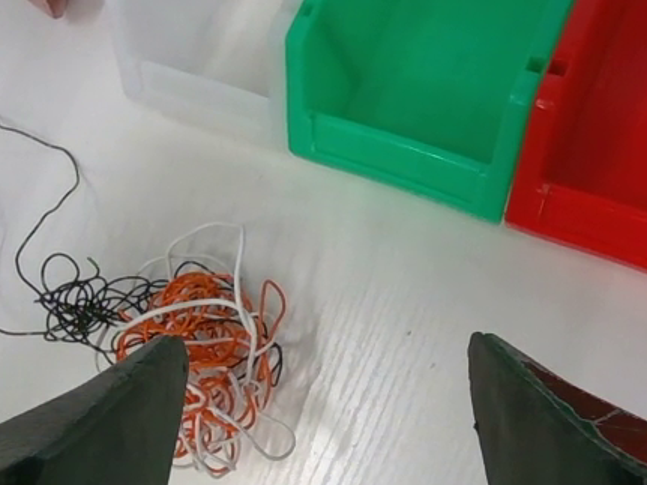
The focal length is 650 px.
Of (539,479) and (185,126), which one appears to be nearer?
(539,479)

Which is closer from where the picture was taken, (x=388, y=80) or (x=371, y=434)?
(x=371, y=434)

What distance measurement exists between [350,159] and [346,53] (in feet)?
0.20

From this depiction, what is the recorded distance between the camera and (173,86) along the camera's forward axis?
380mm

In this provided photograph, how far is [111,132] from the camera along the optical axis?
0.44 meters

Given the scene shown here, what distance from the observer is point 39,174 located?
0.45m

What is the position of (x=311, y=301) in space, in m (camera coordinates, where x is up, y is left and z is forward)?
(-0.033, 0.007, 0.362)

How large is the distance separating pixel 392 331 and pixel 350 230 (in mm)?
62

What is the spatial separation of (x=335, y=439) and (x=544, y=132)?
0.18m

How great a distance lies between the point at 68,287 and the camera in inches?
14.24

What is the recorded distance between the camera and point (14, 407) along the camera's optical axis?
0.41 meters

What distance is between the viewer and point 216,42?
427mm

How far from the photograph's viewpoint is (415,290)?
34.4cm

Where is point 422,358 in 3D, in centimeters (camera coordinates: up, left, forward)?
(-6.0, -5.1, 33.3)

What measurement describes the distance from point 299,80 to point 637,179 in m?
0.17

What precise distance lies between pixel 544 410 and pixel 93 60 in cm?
44.0

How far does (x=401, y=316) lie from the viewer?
343mm

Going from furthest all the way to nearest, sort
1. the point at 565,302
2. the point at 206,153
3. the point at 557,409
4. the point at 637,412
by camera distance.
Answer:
the point at 206,153 > the point at 565,302 > the point at 637,412 > the point at 557,409

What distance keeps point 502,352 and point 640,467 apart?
0.172ft

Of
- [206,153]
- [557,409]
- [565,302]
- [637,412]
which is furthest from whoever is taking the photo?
[206,153]

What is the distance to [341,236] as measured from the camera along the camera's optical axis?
365 mm

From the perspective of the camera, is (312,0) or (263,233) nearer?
(312,0)

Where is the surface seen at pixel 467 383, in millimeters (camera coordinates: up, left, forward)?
(-71, -73, 323)
